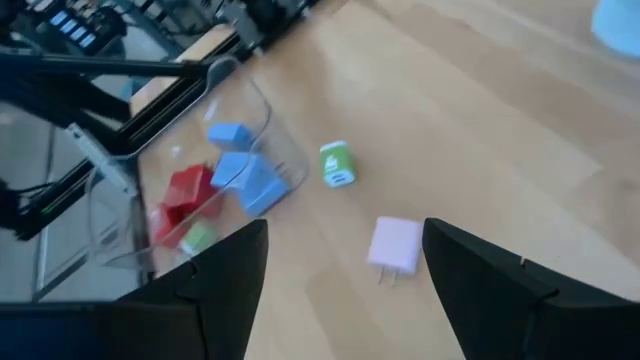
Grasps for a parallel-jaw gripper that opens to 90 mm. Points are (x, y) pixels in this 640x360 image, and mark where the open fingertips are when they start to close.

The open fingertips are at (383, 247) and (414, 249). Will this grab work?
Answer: No

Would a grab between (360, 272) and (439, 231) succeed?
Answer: Yes

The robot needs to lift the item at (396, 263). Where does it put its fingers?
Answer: [[368, 242], [432, 254]]

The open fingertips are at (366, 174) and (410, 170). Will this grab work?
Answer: No

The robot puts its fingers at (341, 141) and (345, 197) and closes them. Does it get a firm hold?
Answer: Yes

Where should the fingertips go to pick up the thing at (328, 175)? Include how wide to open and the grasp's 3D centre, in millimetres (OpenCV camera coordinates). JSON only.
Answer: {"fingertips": [[321, 173], [363, 162]], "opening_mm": 53, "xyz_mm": [27, -12, 376]}

